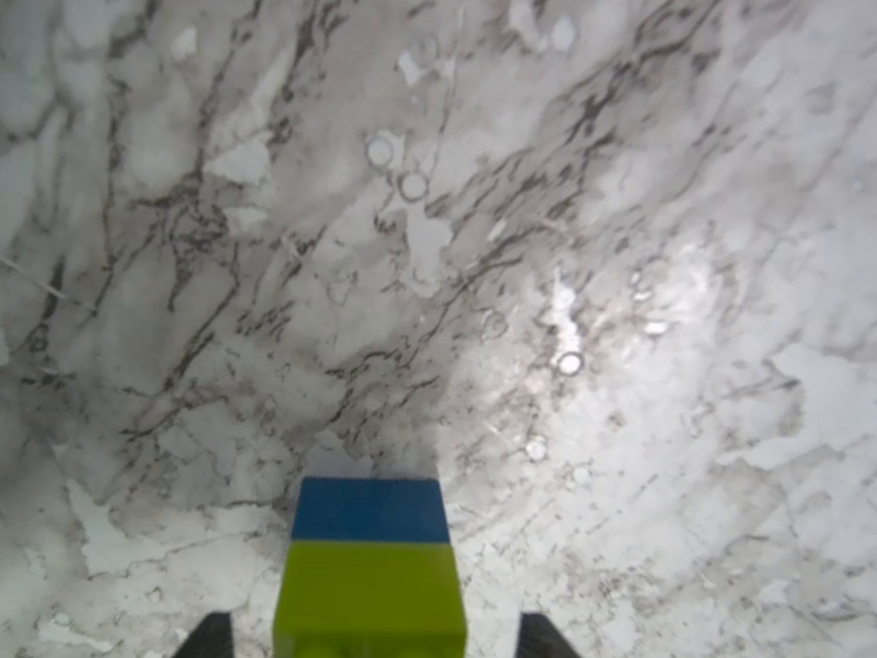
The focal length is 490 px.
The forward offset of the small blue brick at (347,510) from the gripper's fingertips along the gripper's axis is 1.5 centimetres.
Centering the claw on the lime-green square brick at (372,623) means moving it 0.1 centimetres right and 1.8 centimetres up.
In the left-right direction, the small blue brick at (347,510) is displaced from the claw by 0.4 centimetres left.
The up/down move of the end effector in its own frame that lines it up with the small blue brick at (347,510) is 1.7 centimetres up.
